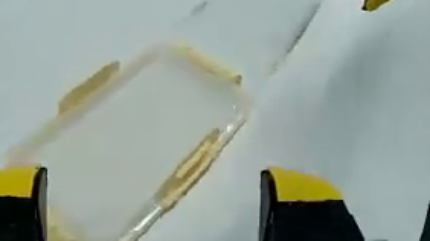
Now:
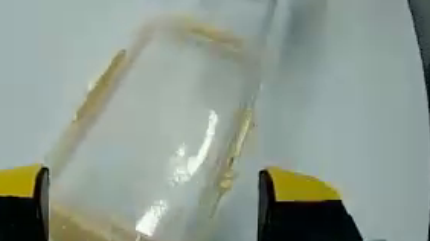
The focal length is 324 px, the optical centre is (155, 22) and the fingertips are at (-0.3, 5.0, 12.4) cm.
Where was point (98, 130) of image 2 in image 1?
[77, 127]
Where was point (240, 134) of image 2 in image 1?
[201, 161]
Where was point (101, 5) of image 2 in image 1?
[122, 25]
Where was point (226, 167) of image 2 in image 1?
[175, 187]
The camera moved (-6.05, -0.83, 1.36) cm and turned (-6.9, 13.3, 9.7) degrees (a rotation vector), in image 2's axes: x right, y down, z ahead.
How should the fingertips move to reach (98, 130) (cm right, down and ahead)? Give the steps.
Match in image 1: (77, 127)
Lens distortion: small
Corrected for the turn = (77, 127) rotated by (6.9, -13.3, -9.7) degrees = (13, 110)
Parallax in x = 13 - 98 = -85 px
Pixels from centre = 13 - 155 = -142 px
Depth = (focal length * move right - pixels from centre * move ahead) / parallax = (324 * (-6.05) - (-142) * 1.36) / (-85) = (-1960.2 - (-193.12)) / (-85) = -1767.08 / (-85) = 20.8 cm
Right of the camera: about -3.9 cm
Down from the camera: about 7.3 cm
Offset = (right, down, depth) - fingertips = (-3.9, 7.3, 20.8) - (-0.3, 5.0, 12.4) = (-3.6, 2.3, 8.4) cm
Is that point where the fingertips would close? no
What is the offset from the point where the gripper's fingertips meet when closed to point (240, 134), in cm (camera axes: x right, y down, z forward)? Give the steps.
Match in image 1: (201, 161)
Lens distortion: large, but it mostly cancels out here
Corrected for the turn = (201, 161) rotated by (6.9, -13.3, -9.7) degrees = (144, 113)
Parallax in x = 144 - 240 = -96 px
Pixels from centre = 144 - 155 = -11 px
Depth = (focal length * move right - pixels from centre * move ahead) / parallax = (324 * (-6.05) - (-11) * 1.36) / (-96) = (-1960.2 - (-14.96)) / (-96) = -1945.24 / (-96) = 20.3 cm
Right of the camera: about 5.7 cm
Down from the camera: about 7.5 cm
Offset = (right, down, depth) - fingertips = (5.7, 7.5, 20.3) - (-0.3, 5.0, 12.4) = (6.0, 2.5, 7.9) cm
Is that point where the fingertips would close? no
